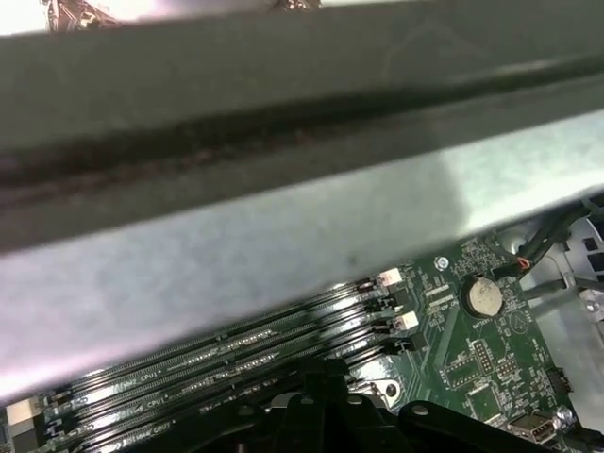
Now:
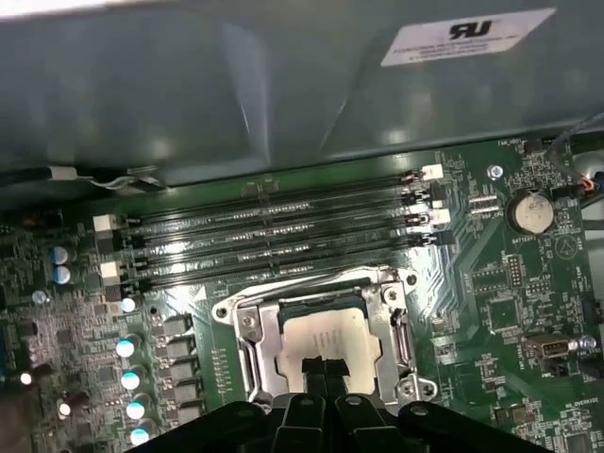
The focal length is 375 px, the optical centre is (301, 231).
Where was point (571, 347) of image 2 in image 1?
[556, 426]
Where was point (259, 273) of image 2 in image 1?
hidden
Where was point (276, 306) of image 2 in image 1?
out of view
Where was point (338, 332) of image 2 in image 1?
out of view
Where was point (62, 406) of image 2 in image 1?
out of view
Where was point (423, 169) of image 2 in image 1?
[381, 275]
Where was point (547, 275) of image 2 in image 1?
[511, 353]
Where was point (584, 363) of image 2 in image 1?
[568, 437]
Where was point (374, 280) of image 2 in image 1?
hidden
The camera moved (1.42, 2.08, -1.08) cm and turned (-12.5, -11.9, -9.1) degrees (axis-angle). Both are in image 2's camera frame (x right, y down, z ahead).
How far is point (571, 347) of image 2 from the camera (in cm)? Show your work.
In image 1: (556, 426)
Lens distortion: small
With the camera's turn undone = (556, 426) rotated by (12.5, 11.9, 9.1) degrees = (621, 399)
Shift in y = 399 − 347 = 52 px
Pixels from centre = 399 − 231 = 168 px
Depth = (focal length × move down − pixels from centre × move ahead) ÷ shift = (375 × 2.08 − 168 × (-1.08)) ÷ 52 = (780 − (-181.44)) ÷ 52 = 961.44 ÷ 52 = 18.5 cm
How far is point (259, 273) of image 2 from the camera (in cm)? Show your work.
In image 1: hidden, so can't triangulate
Depth by eye ≈ 18.3 cm
